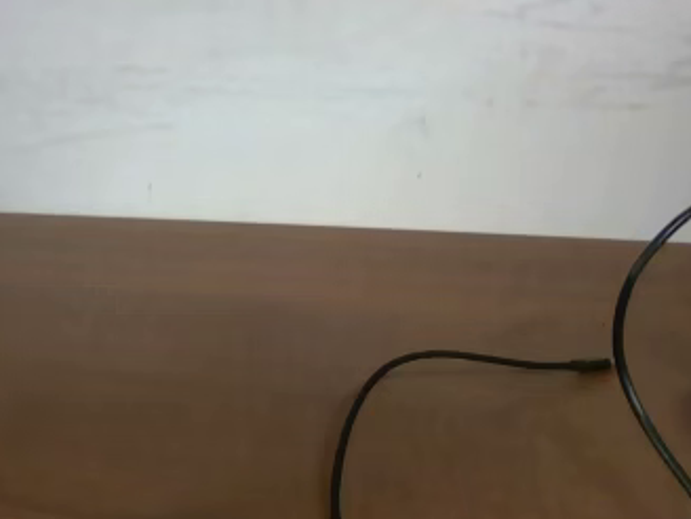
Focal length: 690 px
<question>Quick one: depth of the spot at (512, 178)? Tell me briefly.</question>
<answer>I'd estimate 59.8 cm.</answer>
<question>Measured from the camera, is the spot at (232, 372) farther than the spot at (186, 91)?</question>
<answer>no</answer>
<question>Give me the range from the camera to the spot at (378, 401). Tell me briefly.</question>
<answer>Roughly 40.8 cm from the viewpoint.</answer>
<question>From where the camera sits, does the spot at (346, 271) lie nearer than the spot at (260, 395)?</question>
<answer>no</answer>
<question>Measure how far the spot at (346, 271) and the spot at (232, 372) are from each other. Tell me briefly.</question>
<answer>About 16.3 cm apart.</answer>
